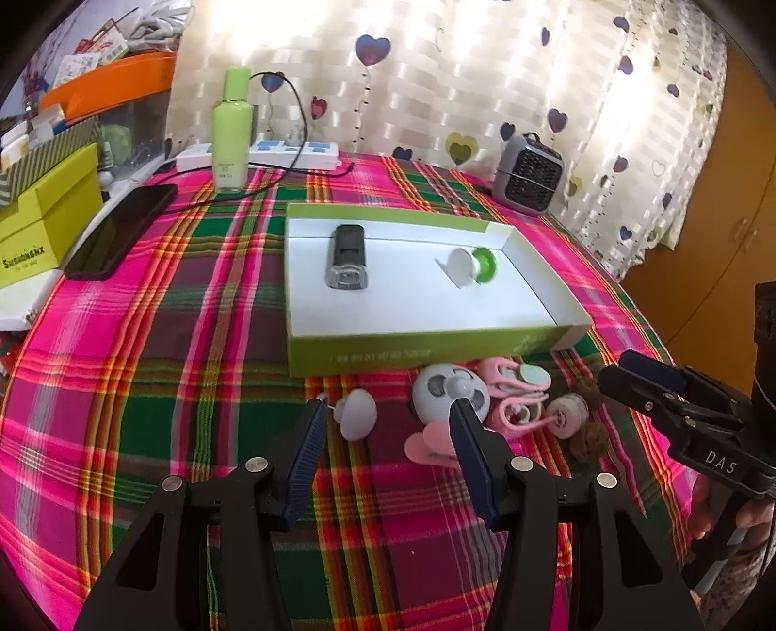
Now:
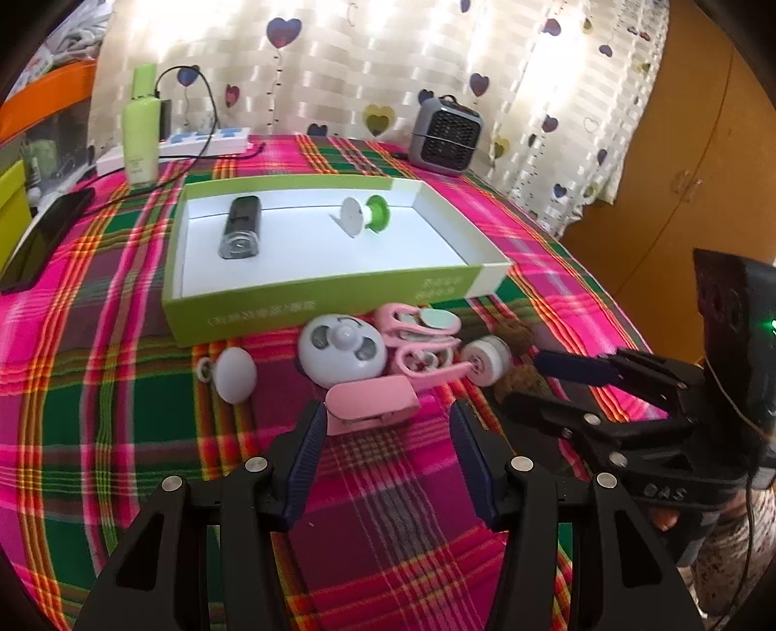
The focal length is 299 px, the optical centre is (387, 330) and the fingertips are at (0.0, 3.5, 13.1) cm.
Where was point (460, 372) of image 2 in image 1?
[544, 424]
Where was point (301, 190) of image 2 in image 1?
[403, 225]
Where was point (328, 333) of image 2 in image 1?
[444, 383]
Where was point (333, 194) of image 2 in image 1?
[432, 232]
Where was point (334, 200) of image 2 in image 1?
[432, 237]
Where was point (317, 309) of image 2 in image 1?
[431, 357]
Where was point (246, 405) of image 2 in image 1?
[361, 442]
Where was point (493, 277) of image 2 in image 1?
[576, 334]
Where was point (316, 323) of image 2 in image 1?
[432, 372]
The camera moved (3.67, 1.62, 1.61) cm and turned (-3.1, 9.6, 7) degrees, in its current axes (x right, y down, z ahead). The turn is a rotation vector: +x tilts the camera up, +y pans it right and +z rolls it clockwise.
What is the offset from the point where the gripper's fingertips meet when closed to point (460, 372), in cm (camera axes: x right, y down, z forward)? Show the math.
Match in image 1: (544, 424)
Lens distortion: too large to triangulate
Depth: about 16.7 cm
Right of the camera = (x - centre x) * depth / focal length = (460 - 387) * 16.7 / 299 = 4.1 cm
Down from the camera = (y - centre y) * depth / focal length = (372 - 330) * 16.7 / 299 = 2.3 cm
From the fingertips = (right, down, depth) - fingertips = (4.1, 2.3, 16.7) - (0.0, 3.5, 13.1) = (4.1, -1.2, 3.6) cm
Would closing now pinch that exact spot? no
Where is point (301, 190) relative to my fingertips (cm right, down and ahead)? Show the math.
Match in image 1: (403, 225)
Lens distortion: too large to triangulate
Depth: about 24.6 cm
Right of the camera: about -7.9 cm
Down from the camera: about -12.8 cm
From the fingertips = (right, down, depth) - fingertips = (-7.9, -12.8, 24.6) - (0.0, 3.5, 13.1) = (-7.9, -16.3, 11.5) cm
Would closing now pinch that exact spot? no
